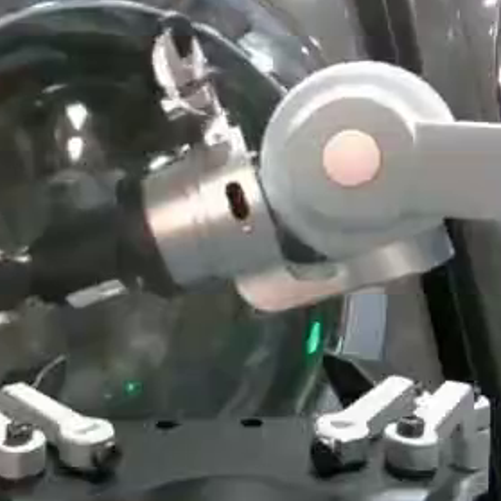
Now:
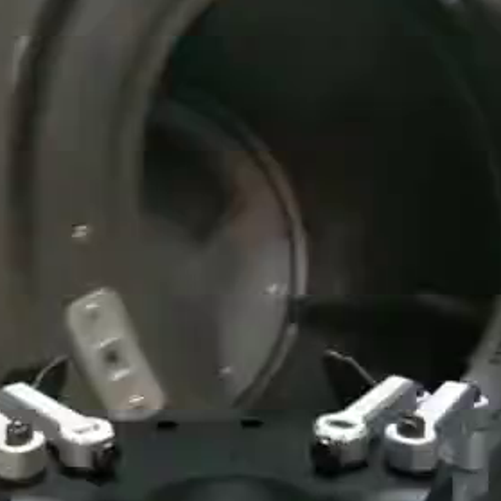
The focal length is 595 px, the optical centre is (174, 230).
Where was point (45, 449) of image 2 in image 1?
on the gripper
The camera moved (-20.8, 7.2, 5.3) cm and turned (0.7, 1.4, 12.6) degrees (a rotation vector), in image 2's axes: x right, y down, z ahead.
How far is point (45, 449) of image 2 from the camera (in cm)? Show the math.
Match in image 1: it moves with the camera, so can't triangulate
Depth by eye: about 13.9 cm
